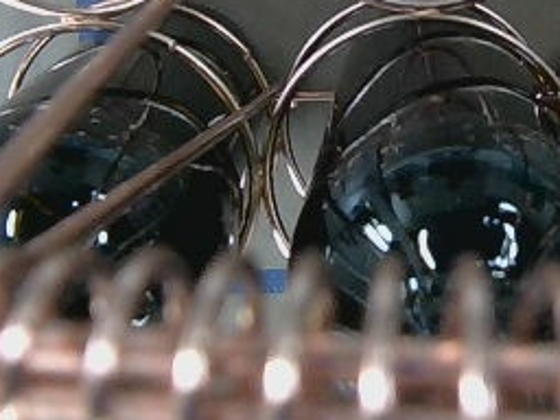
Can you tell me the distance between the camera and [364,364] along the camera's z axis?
4.54 inches

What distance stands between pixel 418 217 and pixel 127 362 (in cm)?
7.2

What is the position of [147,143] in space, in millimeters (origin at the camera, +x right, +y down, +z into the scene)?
(-30, -15, 234)

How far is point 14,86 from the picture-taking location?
0.385 m

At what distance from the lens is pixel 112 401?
13.9cm

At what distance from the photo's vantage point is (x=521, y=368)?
118 mm

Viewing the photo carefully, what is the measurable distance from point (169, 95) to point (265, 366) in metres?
0.157

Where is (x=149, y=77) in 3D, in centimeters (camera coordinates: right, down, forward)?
(-3.4, -3.5, 26.9)

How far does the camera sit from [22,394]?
154mm

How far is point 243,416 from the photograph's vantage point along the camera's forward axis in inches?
4.86

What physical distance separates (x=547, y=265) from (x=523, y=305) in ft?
0.075

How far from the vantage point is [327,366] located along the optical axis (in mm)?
117

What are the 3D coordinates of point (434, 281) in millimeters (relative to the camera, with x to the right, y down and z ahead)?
(27, 13, 179)

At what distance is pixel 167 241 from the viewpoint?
235 mm

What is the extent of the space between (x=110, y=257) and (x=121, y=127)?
0.110 feet

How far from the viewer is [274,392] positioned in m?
0.114
